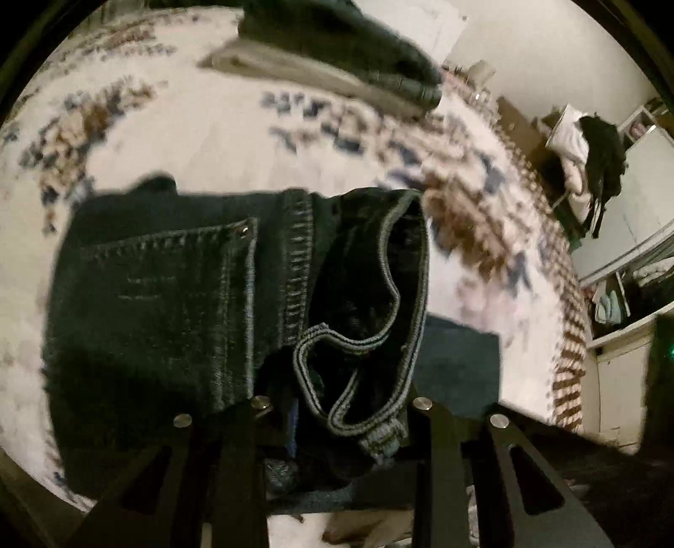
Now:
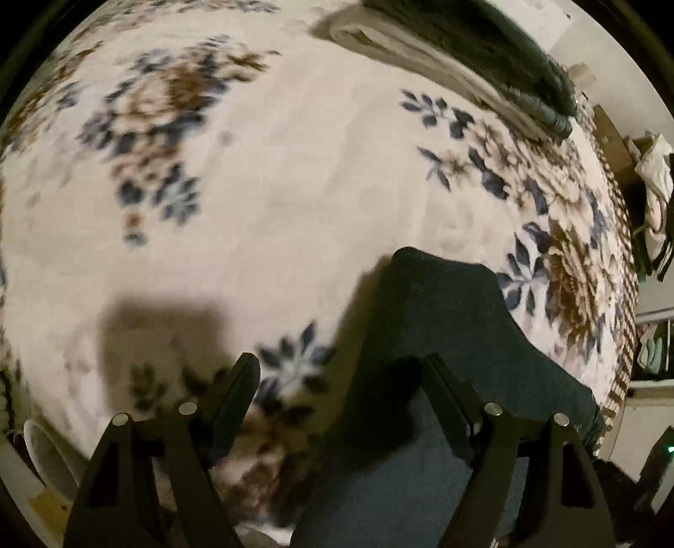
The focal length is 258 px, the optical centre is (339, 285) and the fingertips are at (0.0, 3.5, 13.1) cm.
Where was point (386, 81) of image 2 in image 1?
[251, 89]
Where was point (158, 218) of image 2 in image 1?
[66, 211]
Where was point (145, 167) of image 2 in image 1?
[61, 176]
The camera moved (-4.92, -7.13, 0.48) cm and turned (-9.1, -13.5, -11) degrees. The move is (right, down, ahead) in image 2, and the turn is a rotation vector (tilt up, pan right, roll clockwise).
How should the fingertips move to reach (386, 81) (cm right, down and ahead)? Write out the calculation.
Same point in image 1: (251, 89)
Lens distortion: too large to triangulate
Depth ≈ 18.7 cm
Right of the camera ≈ 4.5 cm
Down from the camera ≈ -19.5 cm
From the fingertips = (right, down, depth) − fingertips = (4.5, -19.5, 18.7) − (0.0, 3.5, 13.1) = (4.5, -23.0, 5.6) cm
Would the fingertips close on that exact spot? no
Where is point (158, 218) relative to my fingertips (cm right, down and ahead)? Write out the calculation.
Same point in image 1: (66, 211)
Lens distortion: too large to triangulate
Depth ≈ 13.2 cm
Right of the camera ≈ -11.6 cm
Down from the camera ≈ -4.3 cm
From the fingertips = (right, down, depth) − fingertips = (-11.6, -4.3, 13.2) − (0.0, 3.5, 13.1) = (-11.6, -7.8, 0.1) cm
Would the fingertips close on that exact spot? no
